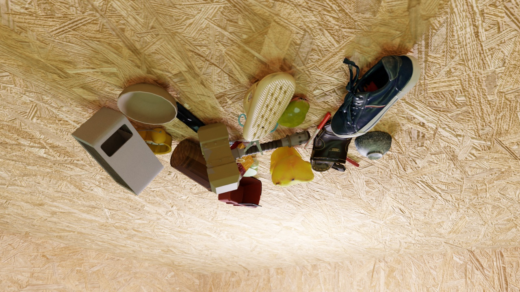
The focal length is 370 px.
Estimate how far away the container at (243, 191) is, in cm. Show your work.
Opposite edges: (218, 194), (261, 194)
Physical size parallel to the image plane ≈ 16.3 cm
Size in the image = 261 - 218 = 43 px
Distance = focal length · physical size / size in the image = 370 · 16.3 / 43 = 140.3 cm
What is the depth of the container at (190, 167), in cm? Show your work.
Opposite edges: (170, 160), (210, 187)
Physical size parallel to the image plane ≈ 16.1 cm
Size in the image = √((210 - 170)² + (187 - 160)²) = 48 px
Distance = focal length · physical size / size in the image = 370 · 16.1 / 48 = 124.1 cm
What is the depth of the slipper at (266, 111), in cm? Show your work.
Opposite edges: (286, 72), (245, 139)
Physical size parallel to the image plane ≈ 20.0 cm
Size in the image = √((286 - 245)² + (139 - 72)²) = 79 px
Distance = focal length · physical size / size in the image = 370 · 20.0 / 79 = 93.7 cm
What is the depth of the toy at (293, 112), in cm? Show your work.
Opposite edges: (304, 98), (286, 127)
Physical size parallel to the image plane ≈ 9.1 cm
Size in the image = √((304 - 286)² + (127 - 98)²) = 34 px
Distance = focal length · physical size / size in the image = 370 · 9.1 / 34 = 99.0 cm
